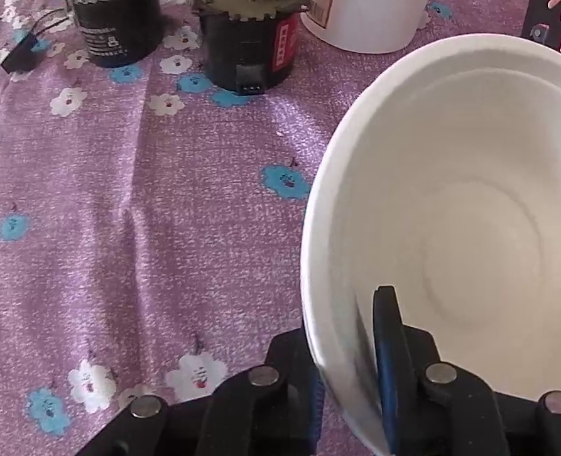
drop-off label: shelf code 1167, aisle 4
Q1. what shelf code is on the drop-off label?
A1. the shelf code is 1167.

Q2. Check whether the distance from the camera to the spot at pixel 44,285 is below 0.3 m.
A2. Yep

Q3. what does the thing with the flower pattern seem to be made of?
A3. it looks like woven fabric.

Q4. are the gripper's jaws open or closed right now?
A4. partly open, around the bowl's rim

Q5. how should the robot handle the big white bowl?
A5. gently, by the rim, without squeezing hard

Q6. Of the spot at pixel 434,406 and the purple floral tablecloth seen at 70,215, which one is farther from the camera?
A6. purple floral tablecloth seen at 70,215

